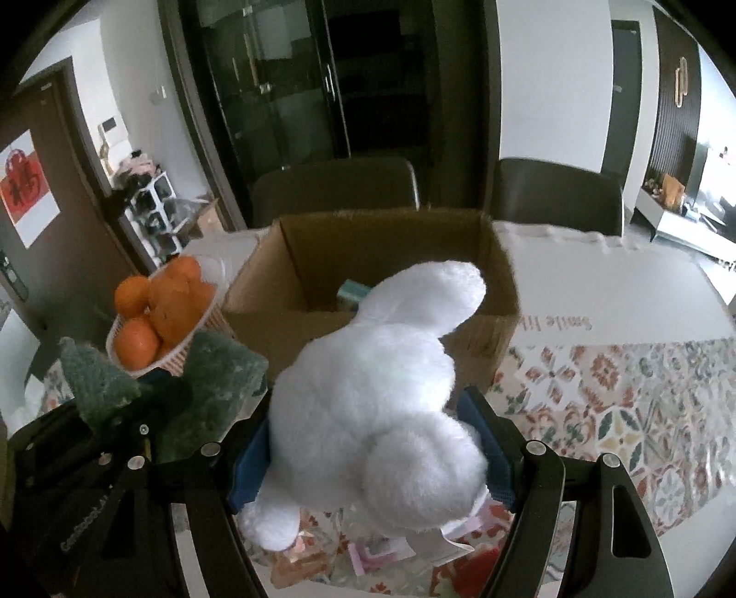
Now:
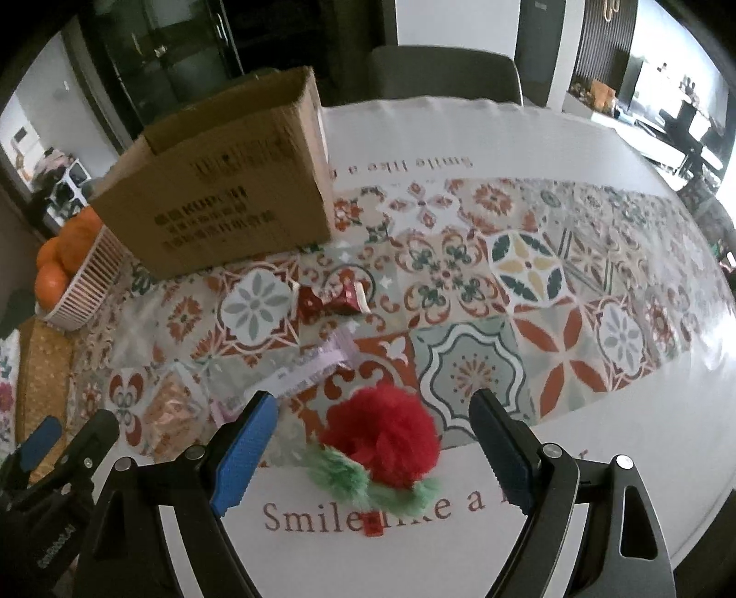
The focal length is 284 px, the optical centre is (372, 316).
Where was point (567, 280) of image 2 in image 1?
[644, 453]
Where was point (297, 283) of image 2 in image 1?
hidden
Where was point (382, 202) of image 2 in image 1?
[520, 368]
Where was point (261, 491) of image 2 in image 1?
out of view
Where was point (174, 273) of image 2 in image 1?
hidden
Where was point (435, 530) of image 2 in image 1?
out of view
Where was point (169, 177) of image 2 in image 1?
hidden
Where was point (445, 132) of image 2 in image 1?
[568, 280]
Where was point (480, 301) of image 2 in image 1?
hidden
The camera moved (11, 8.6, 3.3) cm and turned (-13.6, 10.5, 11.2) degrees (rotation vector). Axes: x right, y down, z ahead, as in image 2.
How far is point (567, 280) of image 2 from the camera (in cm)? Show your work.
In image 1: (644, 453)
Lens distortion: too large to triangulate
Depth by eye ≈ 24.3 cm
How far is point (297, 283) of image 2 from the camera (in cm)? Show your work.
In image 1: hidden, so can't triangulate
Depth by eye ≈ 26.3 cm
